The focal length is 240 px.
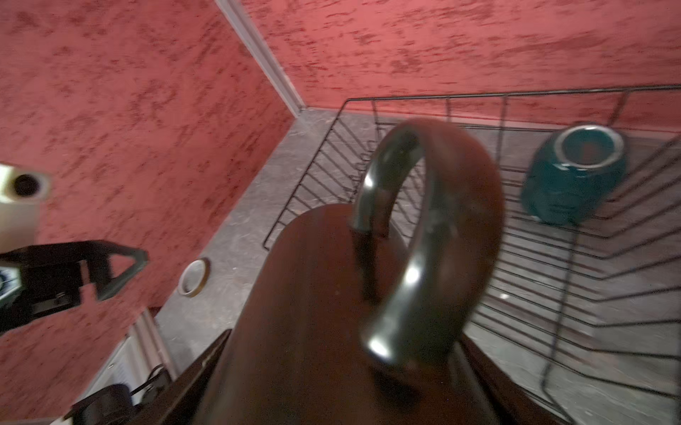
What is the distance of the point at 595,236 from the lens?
30.7cm

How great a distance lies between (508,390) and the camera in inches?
2.61

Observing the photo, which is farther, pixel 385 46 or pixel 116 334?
pixel 116 334

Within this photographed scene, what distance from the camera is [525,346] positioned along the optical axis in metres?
0.291

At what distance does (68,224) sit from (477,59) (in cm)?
85.4

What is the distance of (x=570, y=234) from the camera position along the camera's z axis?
32.1cm

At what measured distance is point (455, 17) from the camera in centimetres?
37.0

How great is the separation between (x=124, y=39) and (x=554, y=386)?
0.885m

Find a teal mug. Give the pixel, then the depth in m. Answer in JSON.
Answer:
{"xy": [575, 180], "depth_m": 0.241}

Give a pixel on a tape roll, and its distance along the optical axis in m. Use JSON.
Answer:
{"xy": [193, 277], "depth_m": 0.625}

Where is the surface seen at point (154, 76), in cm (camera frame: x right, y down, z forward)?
(-41.6, -27.9, 54.7)

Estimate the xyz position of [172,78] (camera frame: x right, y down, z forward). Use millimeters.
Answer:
(-392, -287, 571)

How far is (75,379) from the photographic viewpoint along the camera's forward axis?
587 mm

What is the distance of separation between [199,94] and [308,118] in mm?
300

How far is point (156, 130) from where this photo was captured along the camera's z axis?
0.576m

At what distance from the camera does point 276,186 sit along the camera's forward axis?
0.662m

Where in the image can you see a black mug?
[313, 312]

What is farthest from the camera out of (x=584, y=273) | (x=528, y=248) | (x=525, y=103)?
(x=525, y=103)

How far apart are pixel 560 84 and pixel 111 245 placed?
64.1cm

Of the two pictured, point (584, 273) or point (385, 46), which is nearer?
point (584, 273)
